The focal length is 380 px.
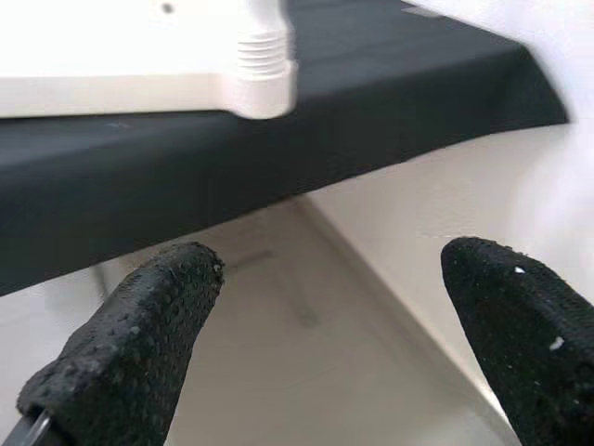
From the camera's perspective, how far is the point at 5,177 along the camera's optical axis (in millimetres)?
254

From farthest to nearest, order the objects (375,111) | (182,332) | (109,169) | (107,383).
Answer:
1. (375,111)
2. (109,169)
3. (182,332)
4. (107,383)

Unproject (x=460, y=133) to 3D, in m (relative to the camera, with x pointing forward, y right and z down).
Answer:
(0.431, 0.184, -0.102)

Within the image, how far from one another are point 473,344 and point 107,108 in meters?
0.301

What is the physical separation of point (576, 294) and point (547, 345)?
0.013 metres

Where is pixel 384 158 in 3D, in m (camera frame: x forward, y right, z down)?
(0.390, 0.087, -0.066)

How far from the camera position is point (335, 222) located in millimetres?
1040

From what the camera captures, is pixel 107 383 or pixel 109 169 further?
pixel 109 169

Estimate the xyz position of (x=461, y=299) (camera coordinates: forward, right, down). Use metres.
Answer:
(0.091, 0.039, 0.019)

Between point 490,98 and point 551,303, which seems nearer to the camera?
point 551,303

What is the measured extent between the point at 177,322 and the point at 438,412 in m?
0.959

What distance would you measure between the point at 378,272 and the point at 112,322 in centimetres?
92.3

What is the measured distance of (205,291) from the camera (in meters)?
0.091

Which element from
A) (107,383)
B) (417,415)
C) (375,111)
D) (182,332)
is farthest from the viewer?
(417,415)

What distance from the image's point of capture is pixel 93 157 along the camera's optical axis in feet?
0.895

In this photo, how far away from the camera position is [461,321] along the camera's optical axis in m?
0.093

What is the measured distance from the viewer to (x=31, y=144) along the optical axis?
26.4 cm

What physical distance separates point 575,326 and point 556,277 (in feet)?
0.048

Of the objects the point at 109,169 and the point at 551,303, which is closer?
the point at 551,303

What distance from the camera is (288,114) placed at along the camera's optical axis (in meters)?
0.318

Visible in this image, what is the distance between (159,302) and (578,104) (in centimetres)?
55.4

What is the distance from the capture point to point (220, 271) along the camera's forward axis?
0.335 feet

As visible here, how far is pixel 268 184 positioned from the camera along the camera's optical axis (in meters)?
0.334
